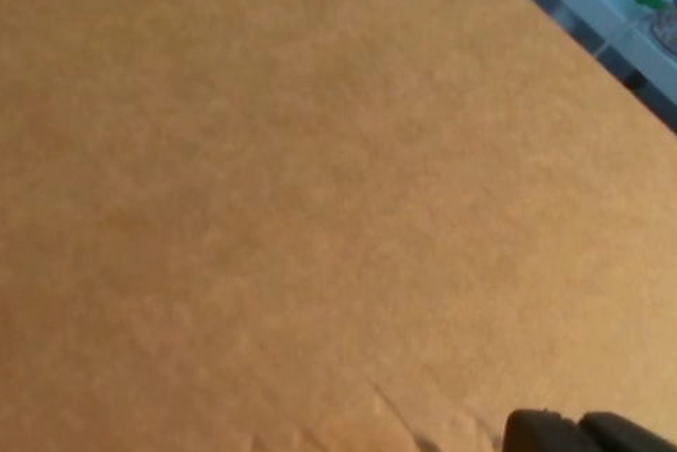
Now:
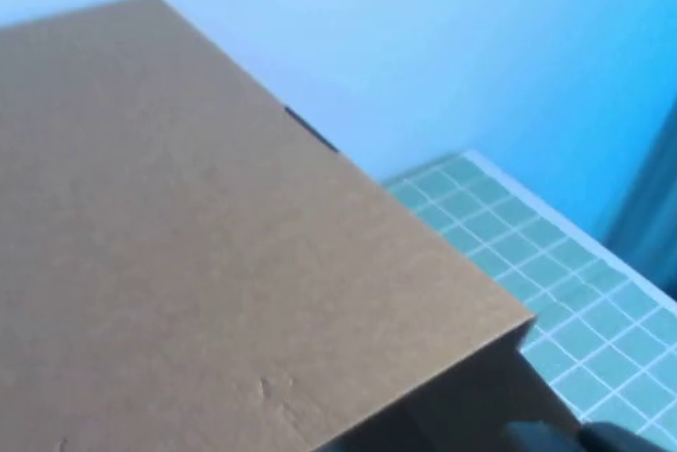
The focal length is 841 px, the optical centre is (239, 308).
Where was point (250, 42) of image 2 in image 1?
out of view
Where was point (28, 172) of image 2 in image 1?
out of view
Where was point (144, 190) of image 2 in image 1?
out of view
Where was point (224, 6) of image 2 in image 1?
out of view
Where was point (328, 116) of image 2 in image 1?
out of view
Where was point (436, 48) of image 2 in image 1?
out of view
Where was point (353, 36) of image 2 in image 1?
out of view
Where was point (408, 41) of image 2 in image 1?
out of view
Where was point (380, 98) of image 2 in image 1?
out of view
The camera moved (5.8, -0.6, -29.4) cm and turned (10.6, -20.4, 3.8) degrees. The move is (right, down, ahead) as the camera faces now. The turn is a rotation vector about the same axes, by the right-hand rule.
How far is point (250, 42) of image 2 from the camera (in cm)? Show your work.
Same point in image 1: out of view, so can't triangulate
Depth ≈ 62.2 cm
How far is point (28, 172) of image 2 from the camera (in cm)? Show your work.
Same point in image 1: out of view, so can't triangulate
Depth ≈ 44.7 cm
